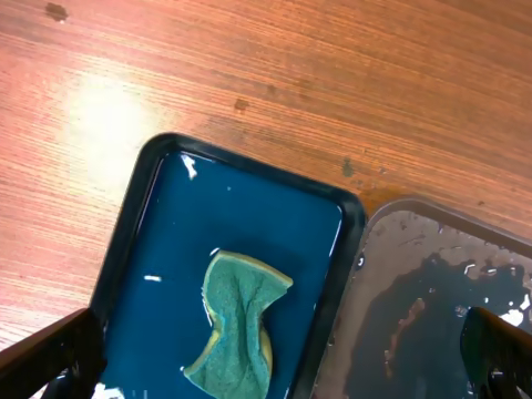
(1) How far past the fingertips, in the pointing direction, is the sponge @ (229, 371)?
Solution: About 0.130m
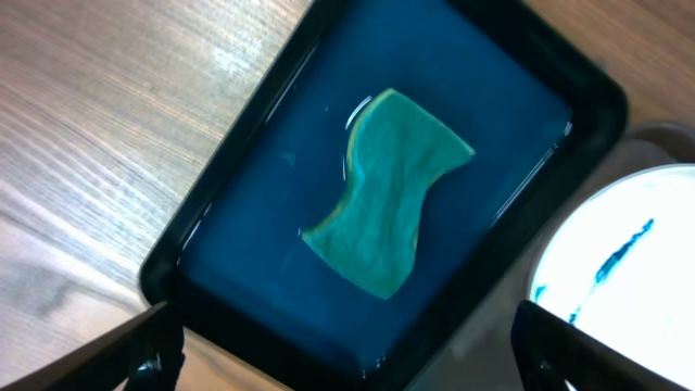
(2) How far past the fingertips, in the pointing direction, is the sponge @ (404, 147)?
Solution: About 0.129m
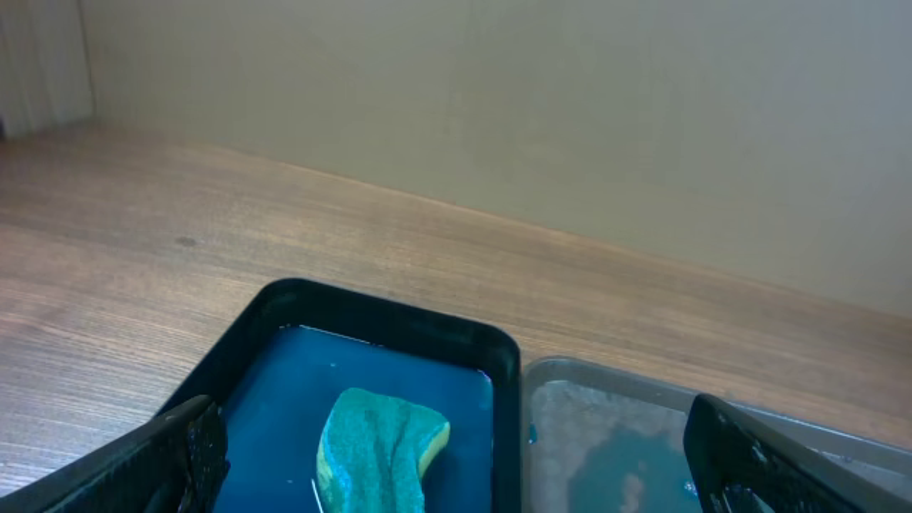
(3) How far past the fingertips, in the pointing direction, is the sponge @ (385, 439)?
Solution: About 0.112m
